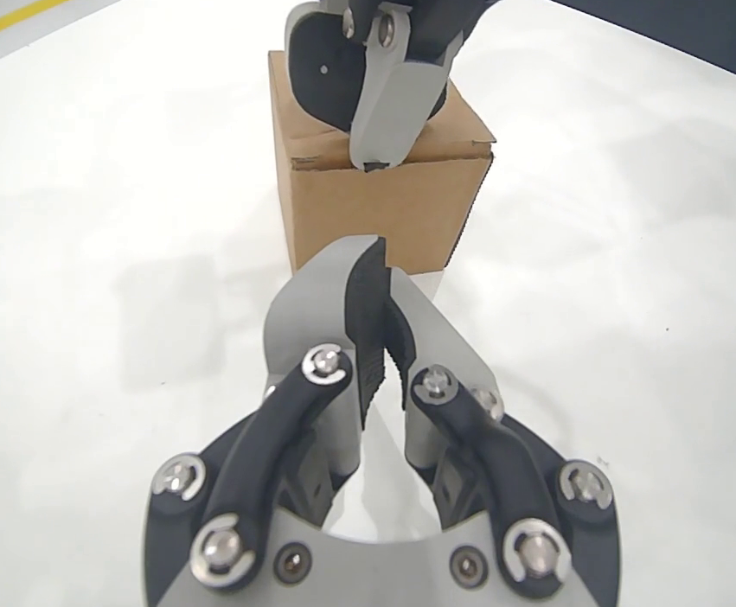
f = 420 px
Which one is closer to the lens, the point at (301, 552) or the point at (254, 71), in this image?
[A] the point at (254, 71) [B] the point at (301, 552)
Answer:
B
Guess how far the point at (526, 178) is from the lens.
[A] 28 centimetres [B] 46 centimetres
Answer:
A
What's the spatial distance between the point at (301, 552) and the point at (374, 22)?
[A] 23 centimetres [B] 12 centimetres
Answer:
B
Find the distance between the point at (584, 118) and the camera.
[A] 33 centimetres [B] 59 centimetres
Answer:
A
Let me check the distance from the point at (656, 328) to the point at (238, 28).
[A] 39 centimetres [B] 23 centimetres
Answer:
A
How far is it from the point at (254, 71) over to the point at (584, 118)?
[A] 99 centimetres [B] 52 centimetres [C] 27 centimetres [D] 189 centimetres
Answer:
C
